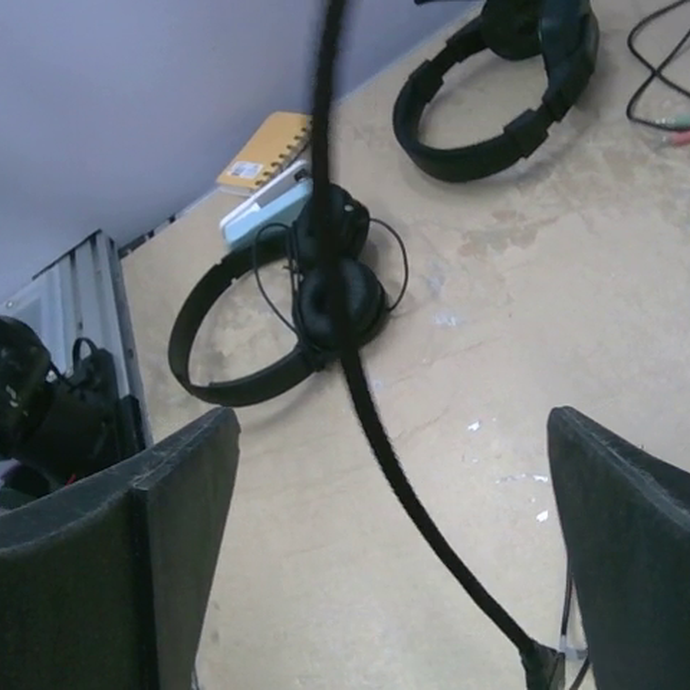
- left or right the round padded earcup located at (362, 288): left
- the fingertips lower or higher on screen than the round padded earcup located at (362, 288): lower
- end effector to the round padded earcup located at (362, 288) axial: 0.229 metres
